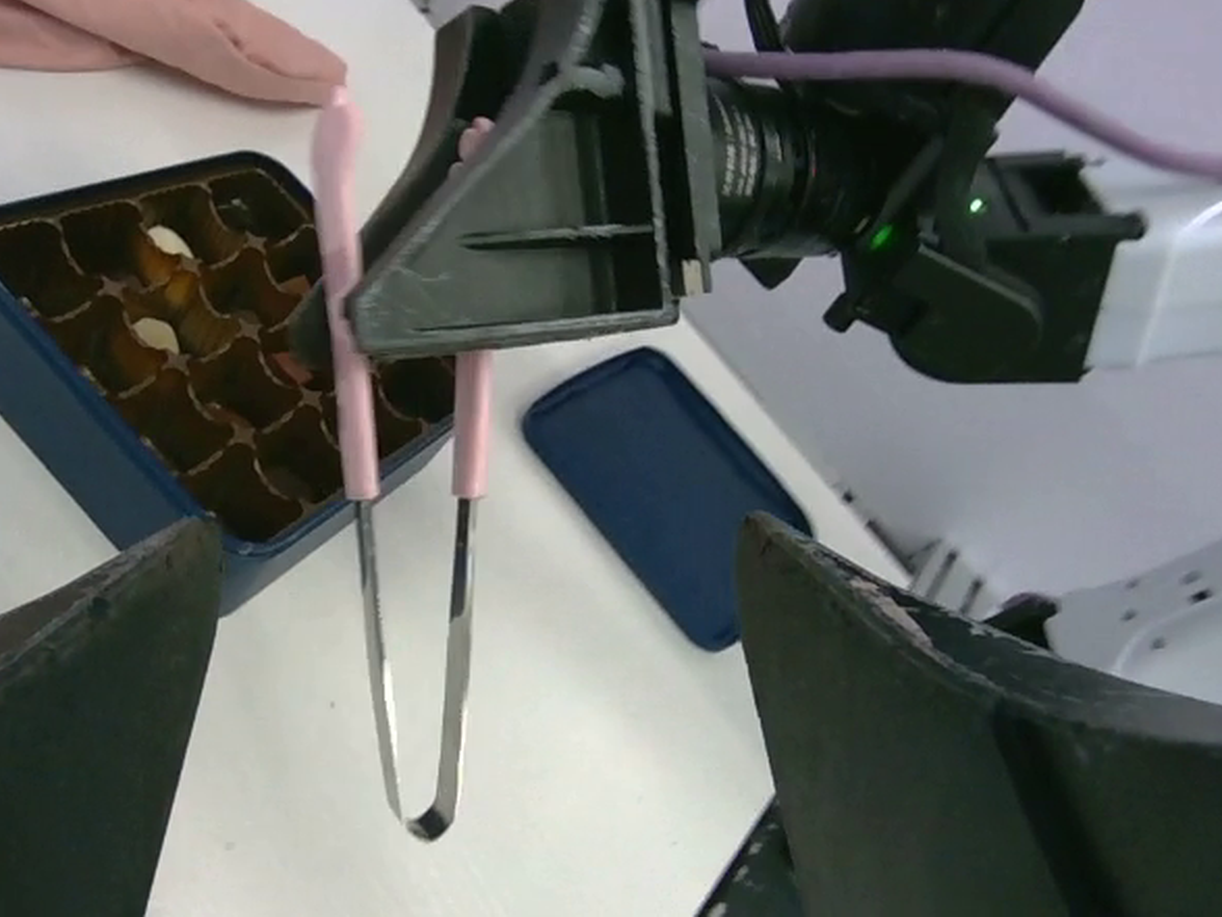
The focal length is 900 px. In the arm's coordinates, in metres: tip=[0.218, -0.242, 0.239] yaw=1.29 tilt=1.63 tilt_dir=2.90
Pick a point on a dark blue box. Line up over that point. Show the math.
Dark blue box: pixel (69, 398)
Going straight down, the gripper lands at: (121, 897)
Offset right in the picture ≈ -0.073 m
Offset up in the picture ≈ 0.149 m
Picture right, in the arm's axes = (cos(yaw), sin(yaw)) = (cos(1.29), sin(1.29)) = (0.277, 0.961)
Picture up, in the arm's axes = (-sin(yaw), cos(yaw)) = (-0.961, 0.277)
Move = offset right × picture right + offset up × picture up = -0.073 × (0.277, 0.961) + 0.149 × (-0.961, 0.277) = (-0.163, -0.029) m
Goal = tip + move = (0.218, -0.242) + (-0.163, -0.029) = (0.055, -0.271) m
Distance to move = √((-0.163)² + (-0.029)²) = 0.166 m
Already lined up (within 0.02 m)? 0.166 ≥ 0.02, so no
